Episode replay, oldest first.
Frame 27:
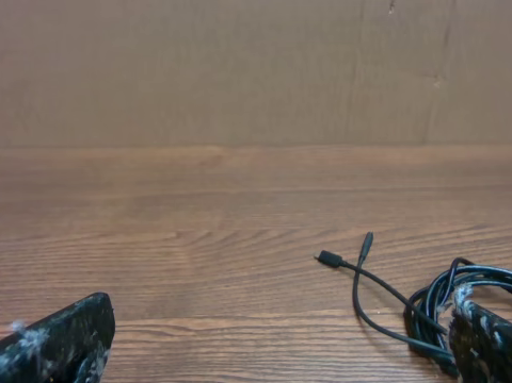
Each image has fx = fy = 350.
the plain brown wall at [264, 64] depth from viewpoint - 55 cm
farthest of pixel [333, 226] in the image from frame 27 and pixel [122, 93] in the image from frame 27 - pixel [122, 93] in the image from frame 27
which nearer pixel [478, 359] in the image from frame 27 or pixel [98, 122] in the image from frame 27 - pixel [478, 359] in the image from frame 27
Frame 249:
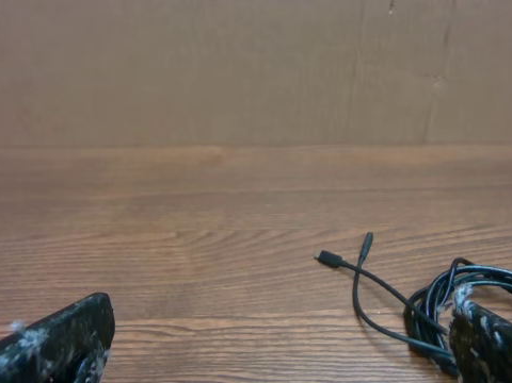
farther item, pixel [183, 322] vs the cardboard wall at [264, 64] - the cardboard wall at [264, 64]
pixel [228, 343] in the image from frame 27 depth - 28 cm
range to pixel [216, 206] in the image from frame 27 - 45 cm
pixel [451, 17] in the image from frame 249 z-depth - 51 cm
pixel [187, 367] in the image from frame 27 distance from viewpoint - 26 cm
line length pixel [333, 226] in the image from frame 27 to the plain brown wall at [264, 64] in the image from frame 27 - 29 cm
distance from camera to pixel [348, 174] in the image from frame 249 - 52 cm
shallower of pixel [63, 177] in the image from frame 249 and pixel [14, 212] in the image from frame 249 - pixel [14, 212] in the image from frame 249
